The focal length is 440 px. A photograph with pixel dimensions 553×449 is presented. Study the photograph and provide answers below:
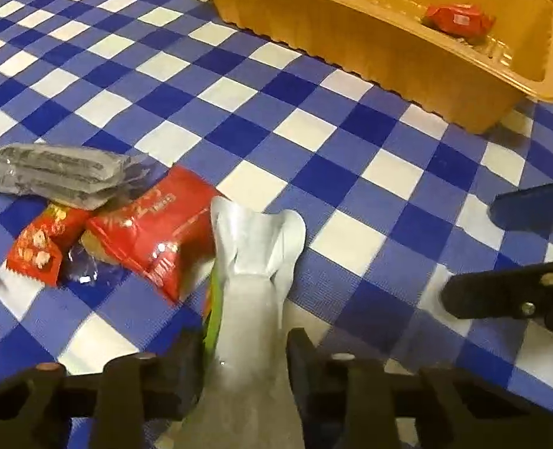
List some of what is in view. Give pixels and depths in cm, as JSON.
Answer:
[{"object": "silver packet", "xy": [250, 282], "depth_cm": 15.8}, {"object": "orange tray", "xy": [351, 29], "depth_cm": 24.8}, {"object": "red snacks", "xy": [151, 234], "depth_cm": 16.5}]

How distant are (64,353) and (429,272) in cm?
16.9

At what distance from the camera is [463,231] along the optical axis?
215mm

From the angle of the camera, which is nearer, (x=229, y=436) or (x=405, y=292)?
(x=229, y=436)

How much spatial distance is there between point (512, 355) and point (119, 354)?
174 mm

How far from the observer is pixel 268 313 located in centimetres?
15.3

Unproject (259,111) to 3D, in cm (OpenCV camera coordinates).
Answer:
(-1.0, -6.8, 25.9)

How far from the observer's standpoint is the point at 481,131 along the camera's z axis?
0.254 meters

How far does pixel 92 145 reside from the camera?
23.5cm

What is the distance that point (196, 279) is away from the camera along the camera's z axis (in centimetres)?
19.0

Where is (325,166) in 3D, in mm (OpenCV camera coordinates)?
(26, -31, 235)

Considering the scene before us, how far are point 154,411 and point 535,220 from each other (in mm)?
202

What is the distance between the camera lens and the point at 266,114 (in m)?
0.257

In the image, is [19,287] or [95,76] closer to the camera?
[19,287]

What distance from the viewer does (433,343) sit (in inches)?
7.03

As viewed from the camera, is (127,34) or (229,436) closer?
(229,436)

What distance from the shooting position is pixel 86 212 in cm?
18.5

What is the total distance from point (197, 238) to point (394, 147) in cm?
13.6
